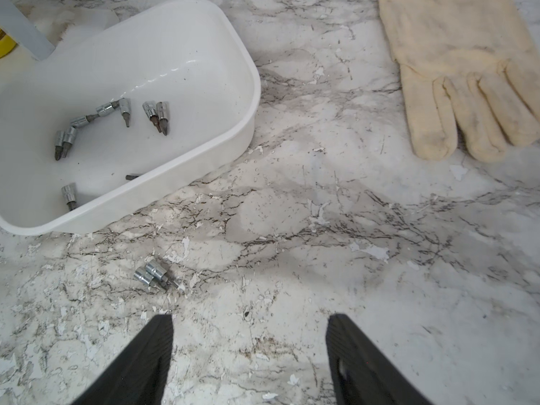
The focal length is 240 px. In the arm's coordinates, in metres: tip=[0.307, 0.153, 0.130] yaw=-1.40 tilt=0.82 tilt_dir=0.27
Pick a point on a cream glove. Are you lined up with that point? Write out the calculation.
Cream glove: at (476, 75)
Where the gripper would land, going straight down: (259, 308)
Offset right in the picture ≈ 0.218 m
Offset up in the picture ≈ 0.200 m
Picture right, in the arm's axes = (cos(yaw), sin(yaw)) = (cos(-1.40), sin(-1.40)) = (0.170, -0.985)
Picture up, in the arm's axes = (-sin(yaw), cos(yaw)) = (0.985, 0.170)
Move = offset right × picture right + offset up × picture up = 0.218 × (0.170, -0.985) + 0.200 × (0.985, 0.170) = (0.234, -0.181) m
Target = tip + move = (0.307, 0.153) + (0.234, -0.181) = (0.541, -0.028) m
Length of the move = √(0.234² + (-0.181)²) = 0.296 m
Lined up (within 0.02 m)? 0.296 ≥ 0.02, so no
